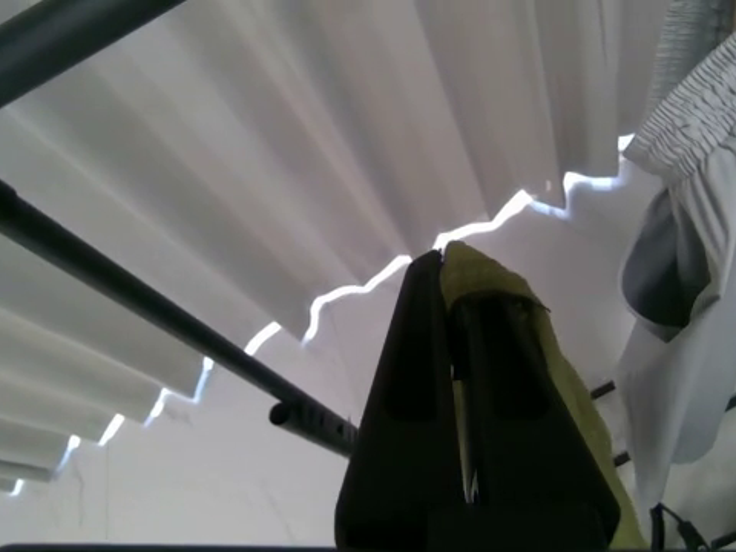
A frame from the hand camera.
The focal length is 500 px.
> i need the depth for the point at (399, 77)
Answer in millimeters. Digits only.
1003
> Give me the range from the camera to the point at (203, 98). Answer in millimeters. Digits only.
924
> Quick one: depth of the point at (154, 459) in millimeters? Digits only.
1468
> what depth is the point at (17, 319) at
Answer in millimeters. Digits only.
1145
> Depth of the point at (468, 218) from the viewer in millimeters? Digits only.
1400
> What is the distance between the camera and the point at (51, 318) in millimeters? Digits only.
1172
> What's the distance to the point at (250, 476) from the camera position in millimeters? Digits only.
1324
